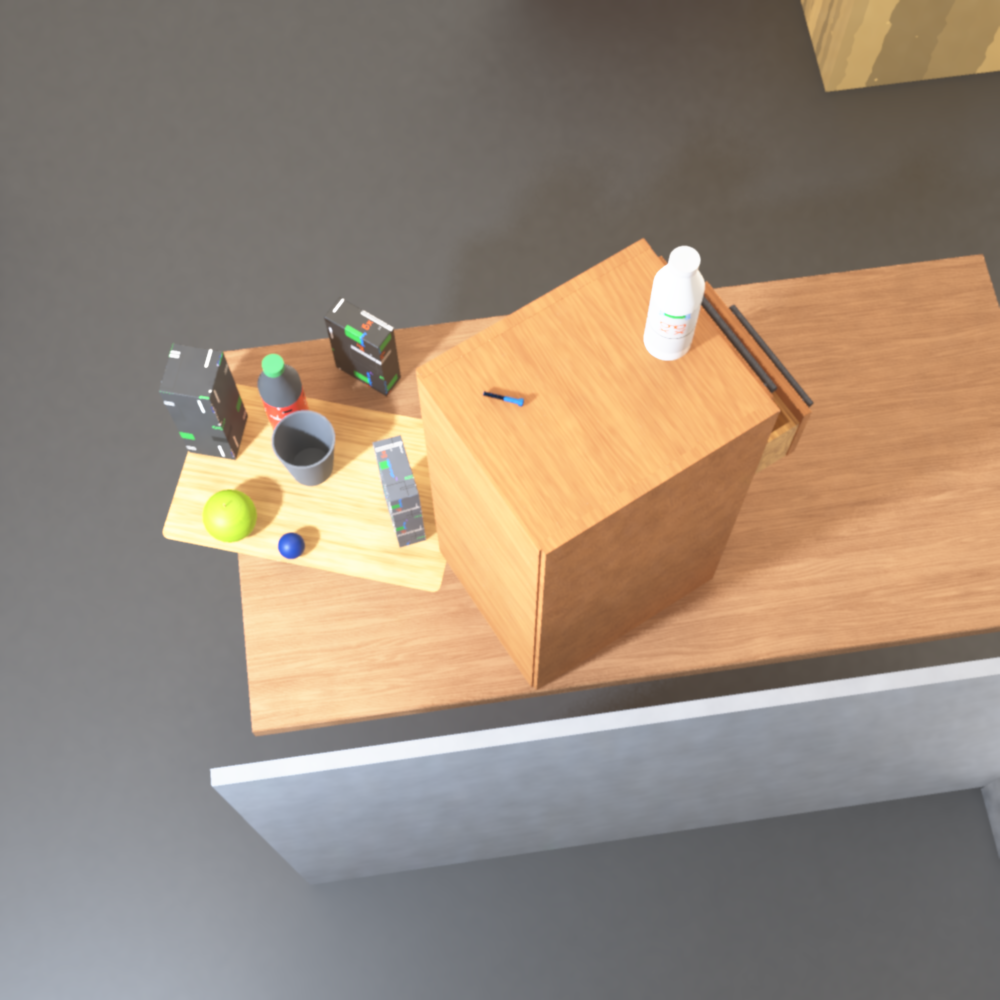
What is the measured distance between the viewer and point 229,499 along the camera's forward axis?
2.08 meters

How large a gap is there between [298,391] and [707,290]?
0.61 metres

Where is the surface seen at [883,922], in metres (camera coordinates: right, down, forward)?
(0.662, 0.729, 2.522)

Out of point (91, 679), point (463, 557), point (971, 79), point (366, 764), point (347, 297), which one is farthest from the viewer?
point (971, 79)

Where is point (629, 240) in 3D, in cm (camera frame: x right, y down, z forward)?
(26.9, -53.8, 303.2)

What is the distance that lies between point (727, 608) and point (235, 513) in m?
0.71

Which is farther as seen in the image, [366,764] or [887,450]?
[887,450]

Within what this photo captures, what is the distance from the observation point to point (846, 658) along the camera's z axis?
8.848ft

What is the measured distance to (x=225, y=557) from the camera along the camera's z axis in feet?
9.11

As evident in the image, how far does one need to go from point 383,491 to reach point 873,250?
4.555 feet

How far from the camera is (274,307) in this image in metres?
2.98

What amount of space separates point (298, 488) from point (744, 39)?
1.68 meters

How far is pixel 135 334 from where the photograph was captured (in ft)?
9.70

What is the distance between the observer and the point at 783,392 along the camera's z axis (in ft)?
5.80

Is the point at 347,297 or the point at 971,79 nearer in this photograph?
the point at 347,297

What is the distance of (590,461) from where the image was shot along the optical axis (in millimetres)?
1564

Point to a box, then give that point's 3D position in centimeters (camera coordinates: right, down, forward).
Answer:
(363, 346), at (-19.6, -22.1, 210.1)

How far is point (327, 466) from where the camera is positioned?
6.936ft
